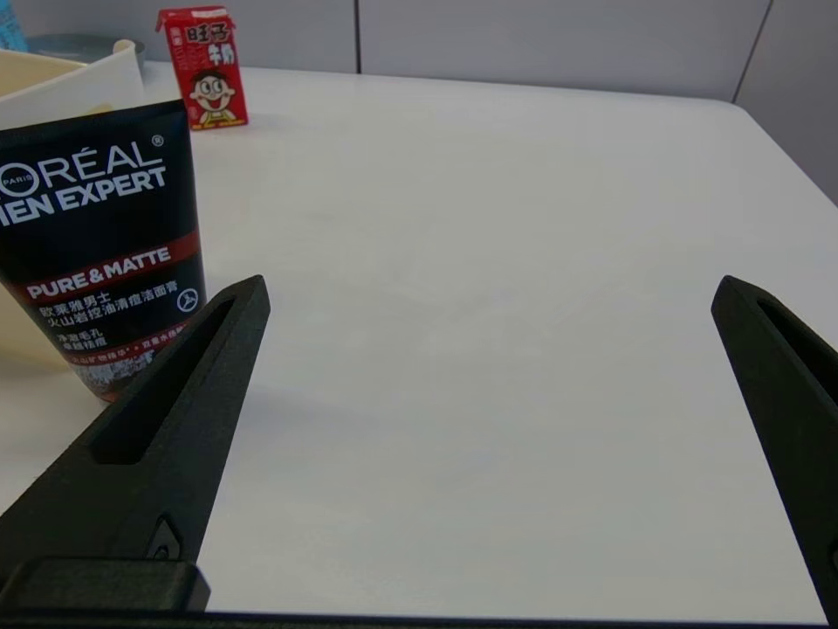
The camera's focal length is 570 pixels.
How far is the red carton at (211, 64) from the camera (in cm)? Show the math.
Actual size ≈ 5.6 cm
Edge pixels: (174, 71), (236, 61)
Apparent size = √((236 - 174)² + (71 - 61)²) = 63 px
Distance = focal length × actual size / apparent size = 570 × 5.6 / 63 = 50.7 cm
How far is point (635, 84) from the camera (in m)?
0.65
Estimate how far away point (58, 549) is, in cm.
6.8
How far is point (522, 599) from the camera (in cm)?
22.6
